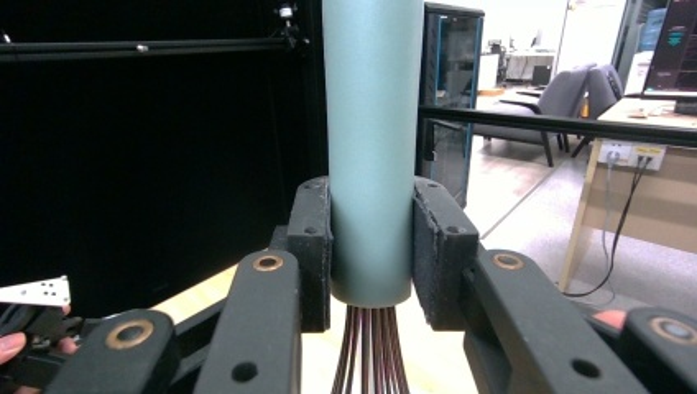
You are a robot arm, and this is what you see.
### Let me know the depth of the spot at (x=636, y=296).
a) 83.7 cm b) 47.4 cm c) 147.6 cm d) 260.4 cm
c) 147.6 cm

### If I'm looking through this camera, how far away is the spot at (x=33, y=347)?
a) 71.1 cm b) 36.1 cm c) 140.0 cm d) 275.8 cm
b) 36.1 cm

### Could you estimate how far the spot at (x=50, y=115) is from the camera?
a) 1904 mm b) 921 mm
b) 921 mm

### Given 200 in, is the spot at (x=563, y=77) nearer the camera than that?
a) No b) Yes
b) Yes

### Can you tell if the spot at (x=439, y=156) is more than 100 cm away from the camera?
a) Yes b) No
a) Yes

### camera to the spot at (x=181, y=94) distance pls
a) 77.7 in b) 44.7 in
b) 44.7 in

